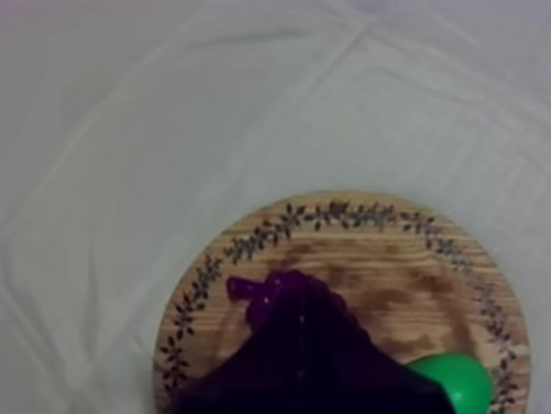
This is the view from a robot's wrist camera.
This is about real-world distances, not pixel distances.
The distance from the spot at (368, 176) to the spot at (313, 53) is 15.8 centimeters.
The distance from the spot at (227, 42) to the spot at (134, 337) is 33.8 centimeters.
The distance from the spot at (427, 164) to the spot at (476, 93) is 10.6 centimeters.
